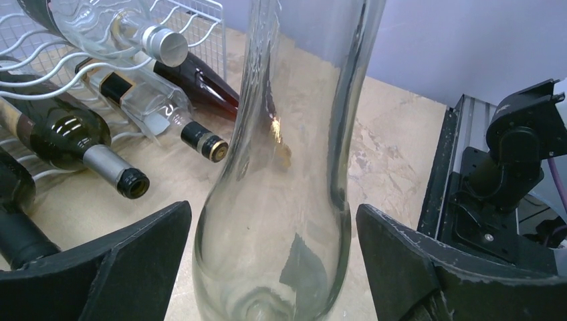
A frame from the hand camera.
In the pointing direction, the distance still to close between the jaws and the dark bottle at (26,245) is 1.5 cm.
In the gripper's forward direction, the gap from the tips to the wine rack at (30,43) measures 25.6 cm.
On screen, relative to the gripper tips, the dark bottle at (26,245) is lower.
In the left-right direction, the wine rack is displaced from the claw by 30.3 cm left.
